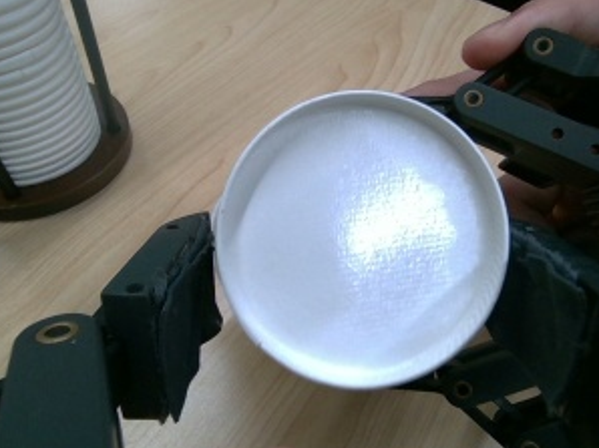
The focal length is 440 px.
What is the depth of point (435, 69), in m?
0.343
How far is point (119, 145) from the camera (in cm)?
24.2
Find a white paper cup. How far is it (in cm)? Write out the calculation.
Location: (360, 217)
Endpoints: (257, 343), (466, 134)
Span in the image = √((466 - 257)² + (343 - 134)²) = 296 px
Physical span ≈ 6.0 cm
Depth = focal length × physical span / span in the image = 440 × 6.0 / 296 = 8.9 cm
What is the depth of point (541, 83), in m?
0.119
